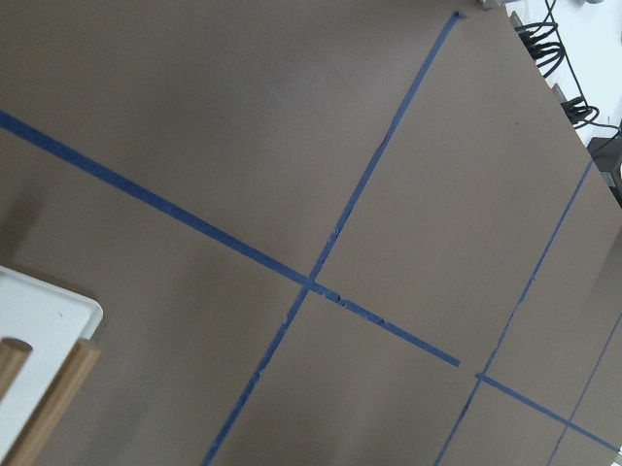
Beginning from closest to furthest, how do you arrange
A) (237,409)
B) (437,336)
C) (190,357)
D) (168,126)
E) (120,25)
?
(120,25)
(168,126)
(190,357)
(237,409)
(437,336)

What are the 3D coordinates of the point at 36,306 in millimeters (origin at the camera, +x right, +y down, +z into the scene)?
(-201, 52, 330)

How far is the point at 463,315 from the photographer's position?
637 mm

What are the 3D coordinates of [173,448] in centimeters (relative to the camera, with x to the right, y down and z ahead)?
(-13.0, 20.0, 42.4)

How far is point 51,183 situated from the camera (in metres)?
0.32

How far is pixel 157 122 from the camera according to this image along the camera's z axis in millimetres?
350

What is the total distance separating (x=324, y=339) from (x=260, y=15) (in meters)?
0.33

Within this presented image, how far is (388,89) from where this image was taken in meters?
0.47

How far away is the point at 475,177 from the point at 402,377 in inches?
10.92

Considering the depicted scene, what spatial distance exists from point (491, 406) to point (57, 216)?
701mm

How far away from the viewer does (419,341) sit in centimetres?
59.4

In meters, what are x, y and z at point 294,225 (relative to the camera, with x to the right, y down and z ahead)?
(-0.016, -0.010, 0.444)

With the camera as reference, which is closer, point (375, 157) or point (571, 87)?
point (375, 157)

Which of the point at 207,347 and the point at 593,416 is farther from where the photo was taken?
the point at 593,416

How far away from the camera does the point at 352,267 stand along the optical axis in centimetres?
49.8

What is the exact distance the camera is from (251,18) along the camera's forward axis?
1.223 feet

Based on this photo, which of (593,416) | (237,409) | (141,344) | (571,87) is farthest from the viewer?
(593,416)

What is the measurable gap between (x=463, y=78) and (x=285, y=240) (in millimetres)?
291

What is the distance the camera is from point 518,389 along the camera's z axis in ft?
2.57

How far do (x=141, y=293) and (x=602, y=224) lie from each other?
0.81 metres

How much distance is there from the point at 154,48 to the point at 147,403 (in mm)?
296

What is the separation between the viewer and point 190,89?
358 millimetres
